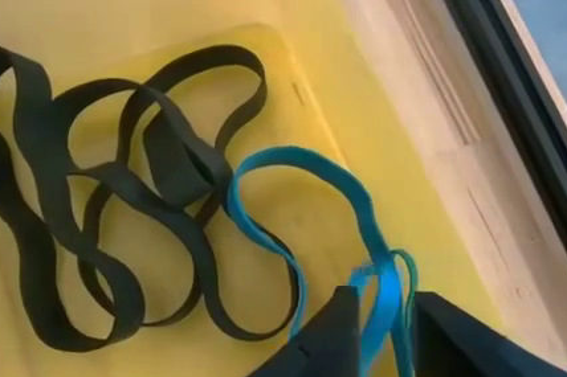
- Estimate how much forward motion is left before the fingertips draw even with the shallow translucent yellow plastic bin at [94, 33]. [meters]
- 0.147 meters
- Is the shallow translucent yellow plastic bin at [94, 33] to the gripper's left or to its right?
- left
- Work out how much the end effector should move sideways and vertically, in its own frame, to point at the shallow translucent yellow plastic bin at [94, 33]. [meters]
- 0.143 meters to the left, then 0.074 meters up
